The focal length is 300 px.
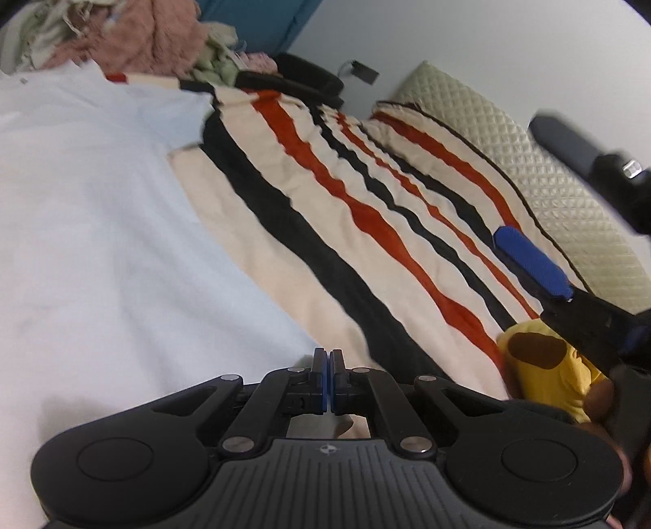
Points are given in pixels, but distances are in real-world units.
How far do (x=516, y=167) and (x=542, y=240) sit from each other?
33.5 cm

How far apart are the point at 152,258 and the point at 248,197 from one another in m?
0.184

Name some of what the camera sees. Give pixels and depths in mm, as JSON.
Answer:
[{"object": "yellow sleeve", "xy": [545, 361], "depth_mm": 358}, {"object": "quilted headboard", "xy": [529, 162], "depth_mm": 1023}, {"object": "white shirt", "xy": [101, 227], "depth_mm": 206}]

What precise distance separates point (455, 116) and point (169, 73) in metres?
1.191

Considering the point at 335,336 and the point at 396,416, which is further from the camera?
the point at 335,336

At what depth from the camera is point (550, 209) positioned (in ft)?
3.380

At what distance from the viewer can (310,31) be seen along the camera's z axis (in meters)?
1.460

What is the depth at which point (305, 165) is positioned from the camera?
54.0 cm

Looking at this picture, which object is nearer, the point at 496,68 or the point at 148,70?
the point at 148,70

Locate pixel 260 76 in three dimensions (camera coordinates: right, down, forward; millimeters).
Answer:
(-288, -864, 1014)

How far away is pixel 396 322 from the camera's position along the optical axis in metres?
0.354

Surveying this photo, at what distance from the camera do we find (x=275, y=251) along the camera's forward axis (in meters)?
0.319

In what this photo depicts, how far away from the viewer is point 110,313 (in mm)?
171

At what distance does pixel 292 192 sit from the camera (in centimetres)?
43.6

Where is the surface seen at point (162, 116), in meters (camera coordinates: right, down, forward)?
(-0.275, -0.276, 0.385)

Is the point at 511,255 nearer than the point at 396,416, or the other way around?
the point at 396,416

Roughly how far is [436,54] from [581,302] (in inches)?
62.39

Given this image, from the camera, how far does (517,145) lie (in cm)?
102.7
